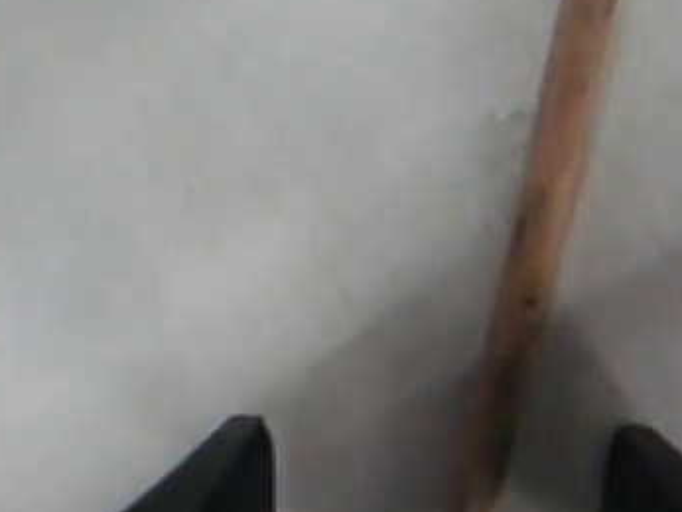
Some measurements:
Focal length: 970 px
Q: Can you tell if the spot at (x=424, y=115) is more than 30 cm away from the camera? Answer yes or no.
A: no
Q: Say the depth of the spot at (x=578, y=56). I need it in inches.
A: 4.5
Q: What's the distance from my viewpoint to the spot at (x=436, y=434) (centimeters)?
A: 12.8
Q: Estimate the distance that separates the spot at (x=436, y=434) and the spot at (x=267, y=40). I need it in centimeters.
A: 5.5
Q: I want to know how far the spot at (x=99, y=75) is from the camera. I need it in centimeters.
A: 12.9
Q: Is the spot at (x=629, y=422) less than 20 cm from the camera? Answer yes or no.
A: yes
